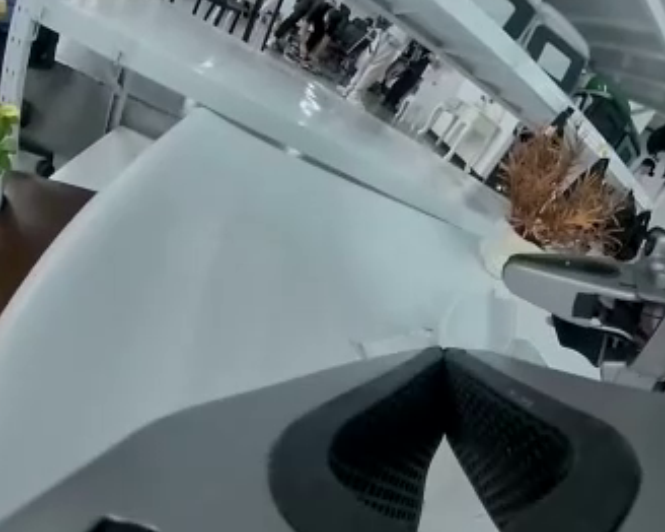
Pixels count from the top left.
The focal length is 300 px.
Hey, which is nearer the camera, the surface at (629, 167) or the surface at (412, 327)?
Options: the surface at (629, 167) | the surface at (412, 327)
the surface at (412, 327)
Find the depth of the surface at (236, 173).
Options: 9 in | 13 in | 19 in | 27 in
13 in
In three-dimensional space, how far apart are the surface at (382, 155) and the surface at (264, 167)?
Options: 8 in | 4 in | 17 in
17 in
What is the distance between the camera and the surface at (467, 70)?
Options: 35 in | 53 in | 79 in
35 in
